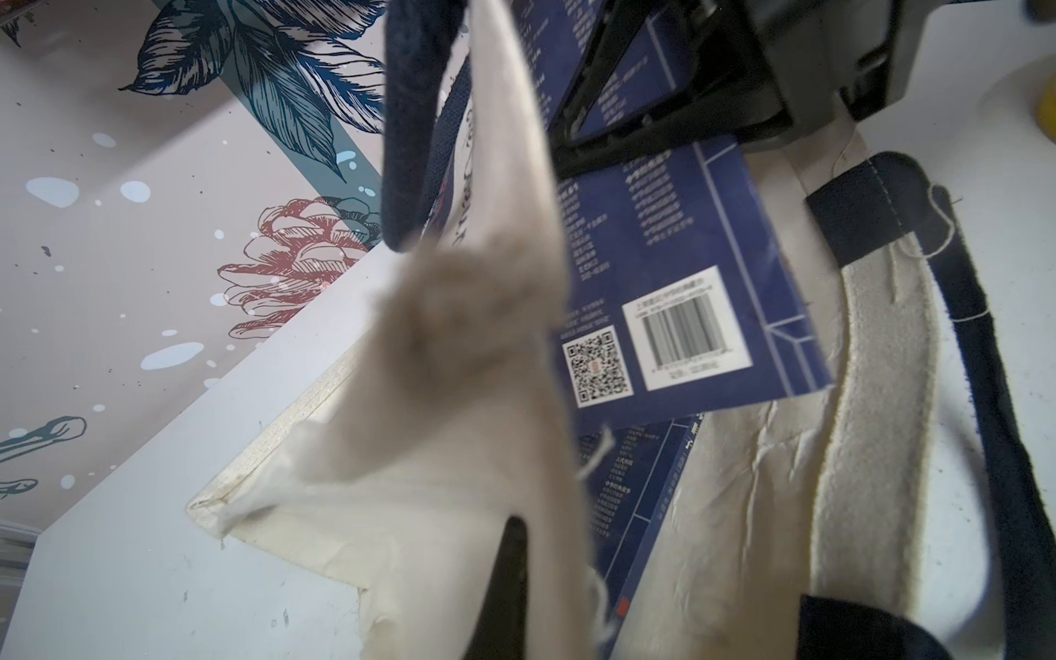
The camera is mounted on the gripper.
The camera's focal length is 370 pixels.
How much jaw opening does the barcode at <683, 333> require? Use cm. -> About 2.1 cm
